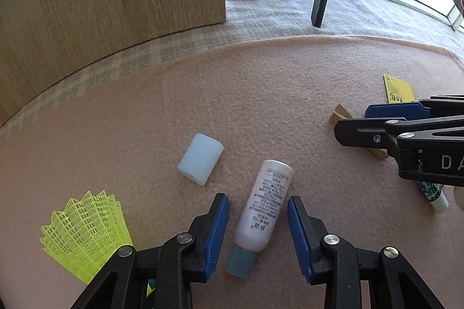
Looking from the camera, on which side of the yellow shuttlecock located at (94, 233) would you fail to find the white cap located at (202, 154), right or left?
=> left
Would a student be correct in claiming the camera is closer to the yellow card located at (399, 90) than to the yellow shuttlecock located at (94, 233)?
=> no
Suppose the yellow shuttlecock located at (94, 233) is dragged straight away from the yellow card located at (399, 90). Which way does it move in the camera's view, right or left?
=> left
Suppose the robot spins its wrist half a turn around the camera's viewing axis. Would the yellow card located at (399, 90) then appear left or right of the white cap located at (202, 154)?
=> left
